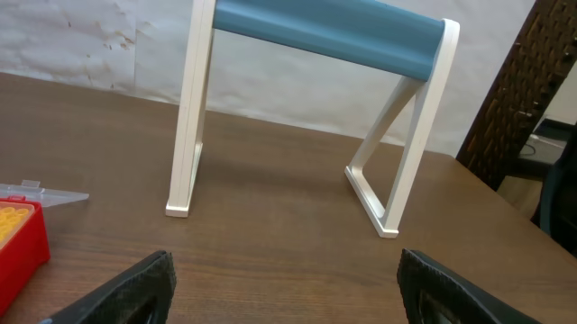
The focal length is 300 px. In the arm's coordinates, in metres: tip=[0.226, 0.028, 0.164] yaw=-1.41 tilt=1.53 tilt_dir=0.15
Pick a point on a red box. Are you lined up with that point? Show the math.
Red box: at (24, 251)
Spot straight below the gripper: below the picture
Gap right in the picture ~ -0.177 m
Gap up in the picture ~ 0.090 m
Picture right, in the arm's axes = (cos(yaw), sin(yaw)) = (cos(-1.41), sin(-1.41)) = (0.160, -0.987)
Picture up, in the arm's axes = (-sin(yaw), cos(yaw)) = (0.987, 0.160)
Move = gap right * picture right + gap up * picture up = -0.177 * (0.160, -0.987) + 0.090 * (0.987, 0.160) = (0.061, 0.189) m
Goal = tip + move = (0.226, 0.028) + (0.061, 0.189) = (0.287, 0.217) m
Length of the move = sqrt(0.061**2 + 0.189**2) = 0.199 m
Lined up (within 0.02 m)? 0.199 >= 0.02, so no
